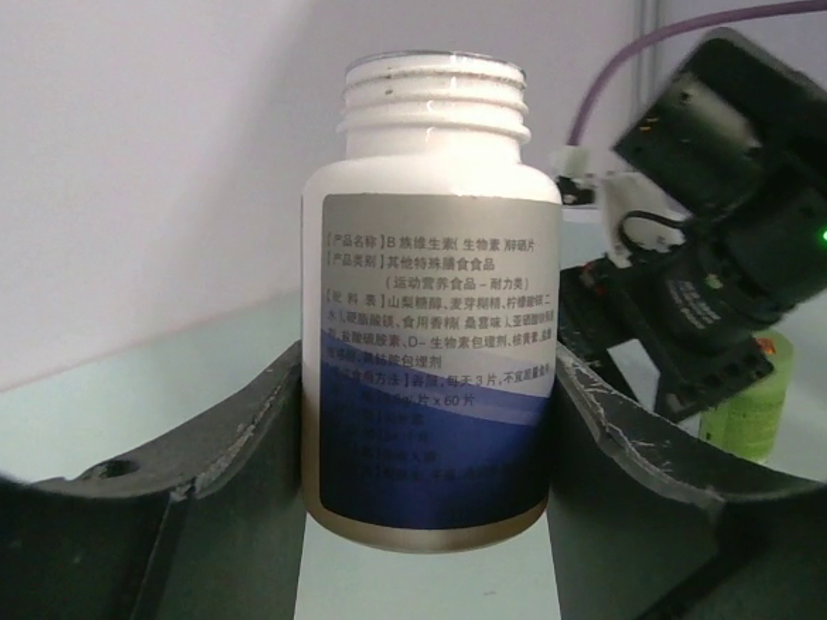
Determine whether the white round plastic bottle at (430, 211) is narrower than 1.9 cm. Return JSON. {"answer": false}
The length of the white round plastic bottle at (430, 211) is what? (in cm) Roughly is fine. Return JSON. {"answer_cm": 8}
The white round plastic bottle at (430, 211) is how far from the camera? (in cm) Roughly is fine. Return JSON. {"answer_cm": 10}
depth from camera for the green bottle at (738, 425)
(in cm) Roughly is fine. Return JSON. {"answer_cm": 41}
